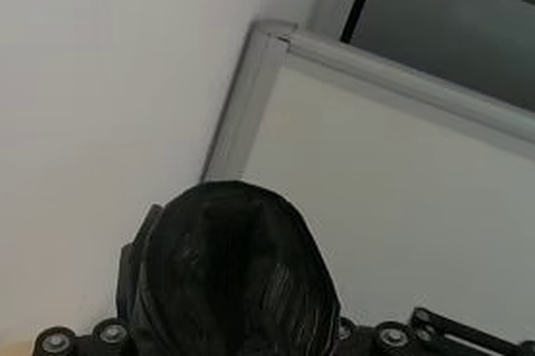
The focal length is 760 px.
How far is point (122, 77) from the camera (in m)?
0.453
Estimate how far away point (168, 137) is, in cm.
61.0
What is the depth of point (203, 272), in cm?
15.3
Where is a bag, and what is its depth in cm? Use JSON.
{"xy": [235, 287], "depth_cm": 15.3}
